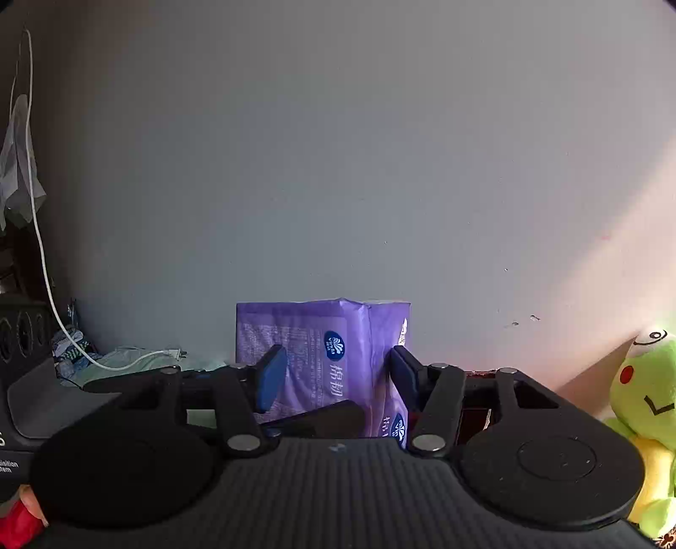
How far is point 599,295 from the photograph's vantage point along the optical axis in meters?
0.214

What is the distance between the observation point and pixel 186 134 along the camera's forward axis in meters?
0.372

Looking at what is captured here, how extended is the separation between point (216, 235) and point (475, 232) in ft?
1.047

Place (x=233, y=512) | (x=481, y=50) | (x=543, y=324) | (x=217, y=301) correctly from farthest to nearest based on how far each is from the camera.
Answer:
1. (x=217, y=301)
2. (x=543, y=324)
3. (x=481, y=50)
4. (x=233, y=512)

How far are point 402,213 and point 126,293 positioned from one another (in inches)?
26.09

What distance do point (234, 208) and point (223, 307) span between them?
0.151 meters

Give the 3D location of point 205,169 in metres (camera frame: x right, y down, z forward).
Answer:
(-0.181, -0.146, 0.371)

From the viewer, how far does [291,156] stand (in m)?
0.308

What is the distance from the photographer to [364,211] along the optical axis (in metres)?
0.293

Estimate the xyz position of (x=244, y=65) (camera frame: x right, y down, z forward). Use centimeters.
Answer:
(-11.6, -25.3, 29.6)

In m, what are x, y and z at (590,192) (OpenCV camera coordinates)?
(0.205, -0.072, 0.194)

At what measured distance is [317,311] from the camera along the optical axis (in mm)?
119

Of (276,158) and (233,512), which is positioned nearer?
(233,512)

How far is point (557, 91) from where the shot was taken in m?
0.177

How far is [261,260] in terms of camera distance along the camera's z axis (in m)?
0.373

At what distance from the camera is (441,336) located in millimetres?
301

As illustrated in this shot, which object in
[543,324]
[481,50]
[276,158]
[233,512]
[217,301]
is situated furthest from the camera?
[217,301]

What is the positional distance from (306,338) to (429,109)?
22.0 centimetres

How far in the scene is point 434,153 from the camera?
24.6 centimetres

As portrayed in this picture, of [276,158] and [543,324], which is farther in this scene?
[276,158]

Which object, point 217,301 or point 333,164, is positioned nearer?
point 333,164

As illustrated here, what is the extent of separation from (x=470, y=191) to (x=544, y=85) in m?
0.120

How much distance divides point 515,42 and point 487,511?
30.0cm
